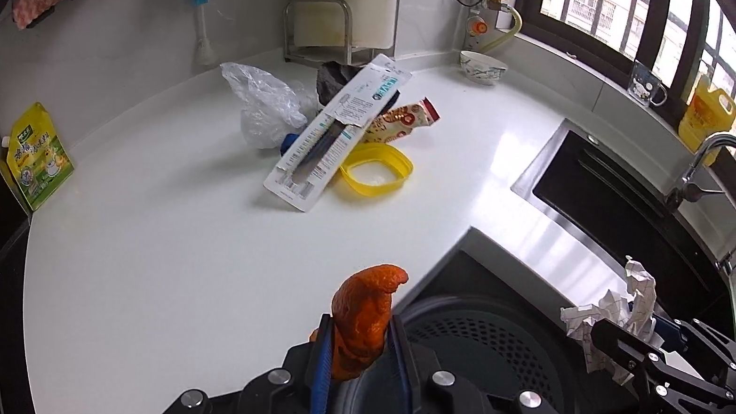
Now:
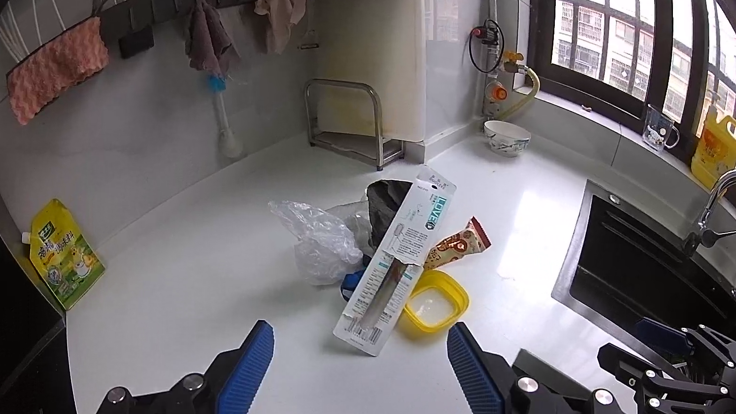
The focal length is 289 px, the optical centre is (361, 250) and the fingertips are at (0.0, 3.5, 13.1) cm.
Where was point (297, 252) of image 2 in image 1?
[242, 116]
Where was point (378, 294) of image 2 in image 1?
[314, 150]
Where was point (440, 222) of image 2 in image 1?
[388, 96]
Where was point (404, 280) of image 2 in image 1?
[342, 138]
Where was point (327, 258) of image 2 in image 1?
[270, 119]
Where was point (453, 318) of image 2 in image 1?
[394, 185]
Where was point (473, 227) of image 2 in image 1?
[423, 104]
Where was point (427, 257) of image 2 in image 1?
[371, 124]
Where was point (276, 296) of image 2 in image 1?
[222, 164]
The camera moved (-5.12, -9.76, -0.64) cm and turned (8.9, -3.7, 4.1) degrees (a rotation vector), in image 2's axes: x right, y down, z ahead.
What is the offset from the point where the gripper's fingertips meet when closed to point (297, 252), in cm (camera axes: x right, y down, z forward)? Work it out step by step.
Match in image 1: (242, 116)
Lens distortion: too large to triangulate
Depth ≈ 30.6 cm
Right of the camera = (x - centre x) · depth / focal length = (297 - 361) · 30.6 / 289 = -6.8 cm
Down from the camera = (y - centre y) · depth / focal length = (252 - 250) · 30.6 / 289 = 0.2 cm
Offset = (right, down, depth) - fingertips = (-6.8, 0.2, 30.6) - (0.0, 3.5, 13.1) = (-6.8, -3.3, 17.5) cm
If I closed now, would that point be between the fingertips? no
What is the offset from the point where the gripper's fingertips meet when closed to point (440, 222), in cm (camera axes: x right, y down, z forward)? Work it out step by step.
Match in image 1: (388, 96)
Lens distortion: too large to triangulate
Depth ≈ 32.1 cm
Right of the camera ≈ 9.1 cm
Down from the camera ≈ -3.2 cm
Offset = (right, down, depth) - fingertips = (9.1, -3.2, 32.1) - (0.0, 3.5, 13.1) = (9.1, -6.7, 19.0) cm
If I closed now, would that point be between the fingertips? no
